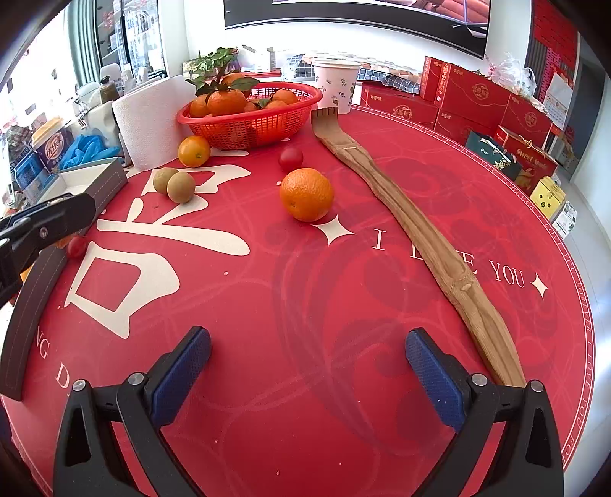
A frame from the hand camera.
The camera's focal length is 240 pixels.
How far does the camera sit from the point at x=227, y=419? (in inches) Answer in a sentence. In this image, the depth of the point at x=227, y=419 is roughly 3.5 inches.
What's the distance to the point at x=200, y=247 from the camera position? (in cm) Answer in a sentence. The point at x=200, y=247 is at a depth of 14.8 centimetres.
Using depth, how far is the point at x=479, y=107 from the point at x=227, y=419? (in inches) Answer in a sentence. The segment joining the point at x=479, y=107 and the point at x=227, y=419 has a length of 58.7 inches.
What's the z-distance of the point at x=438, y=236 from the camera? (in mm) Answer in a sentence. The distance from the camera to the point at x=438, y=236 is 145 millimetres.
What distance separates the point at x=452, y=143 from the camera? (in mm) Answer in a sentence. The point at x=452, y=143 is at a depth of 274 millimetres.
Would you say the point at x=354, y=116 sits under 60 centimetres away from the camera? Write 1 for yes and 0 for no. 1
